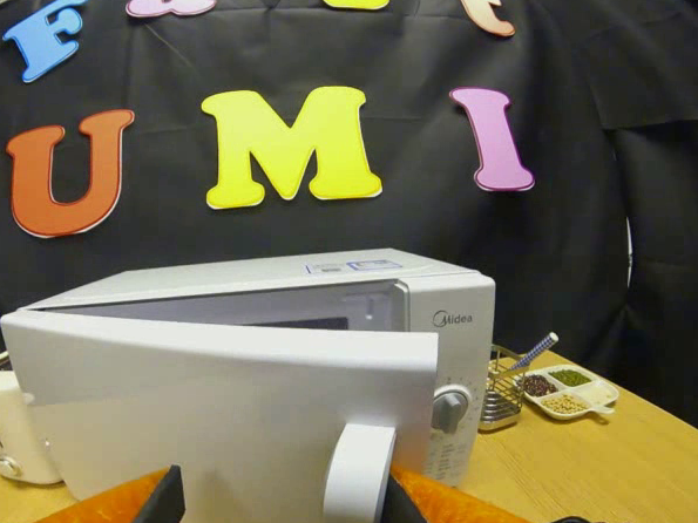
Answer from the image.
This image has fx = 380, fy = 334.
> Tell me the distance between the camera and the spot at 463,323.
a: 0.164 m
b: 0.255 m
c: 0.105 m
b
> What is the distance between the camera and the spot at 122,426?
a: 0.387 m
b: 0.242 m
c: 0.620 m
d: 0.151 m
d
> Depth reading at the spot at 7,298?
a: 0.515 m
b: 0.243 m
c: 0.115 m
a
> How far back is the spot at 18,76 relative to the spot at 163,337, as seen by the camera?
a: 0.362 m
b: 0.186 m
a
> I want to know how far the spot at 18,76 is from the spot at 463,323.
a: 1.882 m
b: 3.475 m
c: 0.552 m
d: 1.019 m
d
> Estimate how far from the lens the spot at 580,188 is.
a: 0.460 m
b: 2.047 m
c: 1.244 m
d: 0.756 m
d
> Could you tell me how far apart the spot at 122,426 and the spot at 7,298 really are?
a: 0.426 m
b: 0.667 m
b
